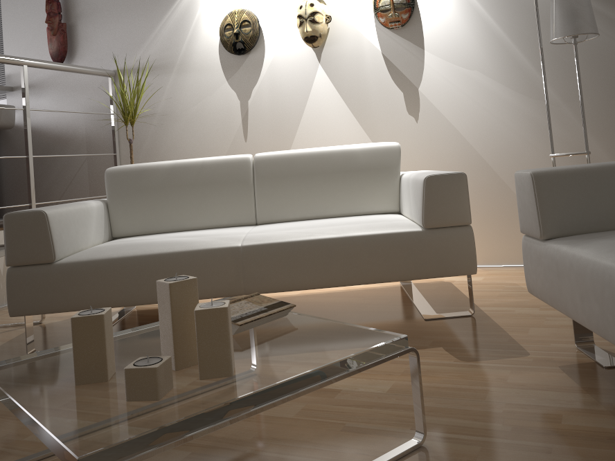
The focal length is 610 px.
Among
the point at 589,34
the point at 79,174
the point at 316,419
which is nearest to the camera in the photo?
the point at 316,419

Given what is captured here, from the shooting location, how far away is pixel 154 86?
4312mm

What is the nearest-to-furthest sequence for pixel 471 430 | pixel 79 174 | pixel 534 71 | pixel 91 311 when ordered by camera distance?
1. pixel 91 311
2. pixel 471 430
3. pixel 534 71
4. pixel 79 174

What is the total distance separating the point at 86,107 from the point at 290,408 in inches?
142

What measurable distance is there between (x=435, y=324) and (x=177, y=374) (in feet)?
4.38

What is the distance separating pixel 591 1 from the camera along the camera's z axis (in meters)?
3.00

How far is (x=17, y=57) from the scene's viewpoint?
3722 millimetres

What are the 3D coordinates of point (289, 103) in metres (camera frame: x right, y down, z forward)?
(-0.12, -0.82, 3.86)

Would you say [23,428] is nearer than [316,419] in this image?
No

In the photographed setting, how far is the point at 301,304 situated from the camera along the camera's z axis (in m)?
2.97

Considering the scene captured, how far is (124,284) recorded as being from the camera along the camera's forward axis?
7.71 feet

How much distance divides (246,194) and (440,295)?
1.03 meters

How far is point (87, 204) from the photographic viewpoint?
2756 mm

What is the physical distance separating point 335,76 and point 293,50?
348mm

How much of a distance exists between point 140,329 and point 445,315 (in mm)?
1272

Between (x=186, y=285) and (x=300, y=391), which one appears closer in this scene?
(x=300, y=391)

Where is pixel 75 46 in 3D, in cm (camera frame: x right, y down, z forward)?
(-180, -142, 460)

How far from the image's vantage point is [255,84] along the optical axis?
3947mm

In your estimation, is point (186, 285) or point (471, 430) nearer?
point (186, 285)

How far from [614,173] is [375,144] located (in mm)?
1366

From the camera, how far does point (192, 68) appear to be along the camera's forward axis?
415 centimetres

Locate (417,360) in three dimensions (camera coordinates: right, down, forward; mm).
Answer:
(253, 293, 1446)

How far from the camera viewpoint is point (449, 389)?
1.77 m
